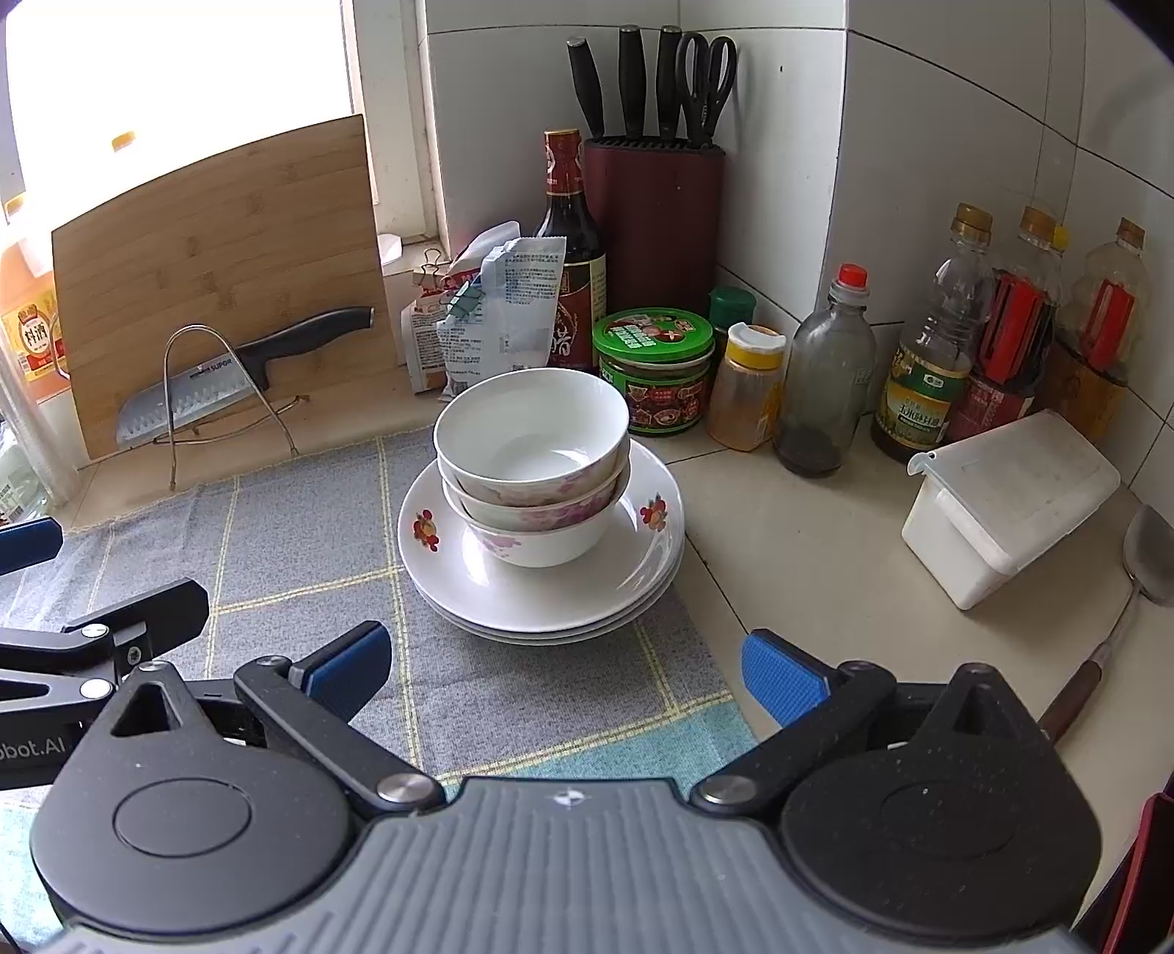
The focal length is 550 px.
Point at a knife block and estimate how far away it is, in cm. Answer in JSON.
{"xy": [654, 194], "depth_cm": 41.4}
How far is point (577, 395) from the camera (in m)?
0.33
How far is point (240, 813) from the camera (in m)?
0.04
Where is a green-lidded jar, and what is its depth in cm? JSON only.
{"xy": [654, 352], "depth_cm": 40.8}
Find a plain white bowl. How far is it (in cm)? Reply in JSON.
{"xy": [536, 435], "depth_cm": 33.7}
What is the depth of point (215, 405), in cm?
42.2
